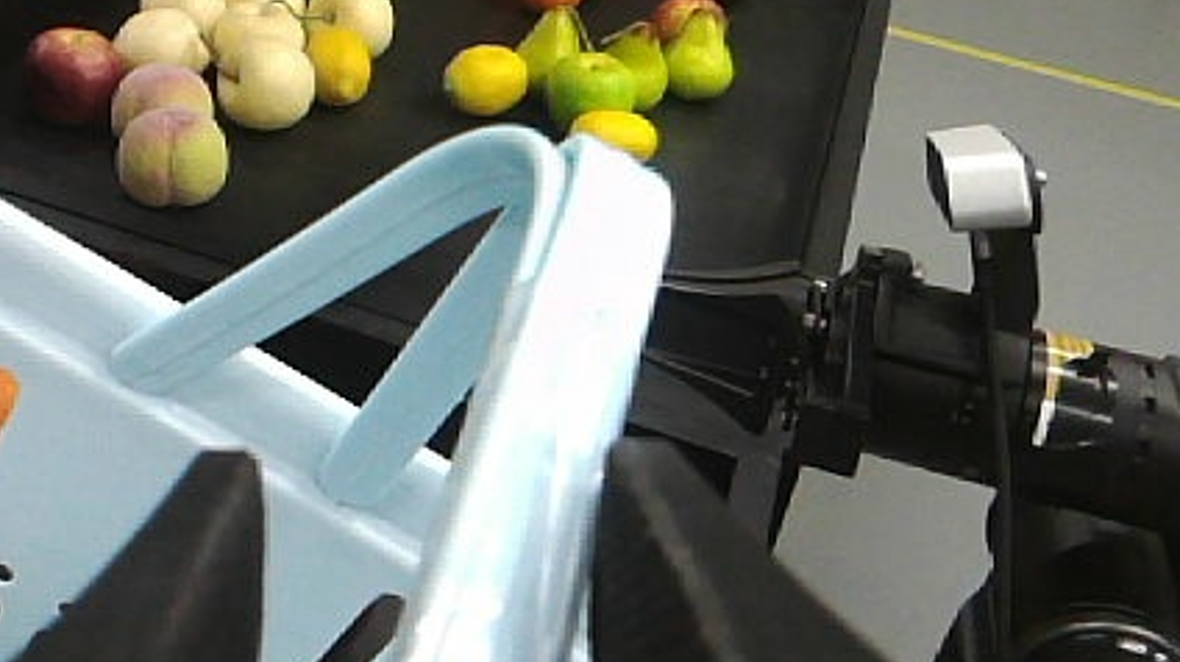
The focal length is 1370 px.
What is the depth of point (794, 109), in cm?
135.5
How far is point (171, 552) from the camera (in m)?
0.10
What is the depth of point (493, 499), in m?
0.10
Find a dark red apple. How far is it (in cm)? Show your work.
Position in the image: (73, 70)
Edge pixels: (26, 75), (121, 75)
Size in pixels = 121 - 26 = 95 px
True size ≈ 7.0 cm
Distance = focal length · true size / size in pixels = 1370 · 7.0 / 95 = 100.9 cm
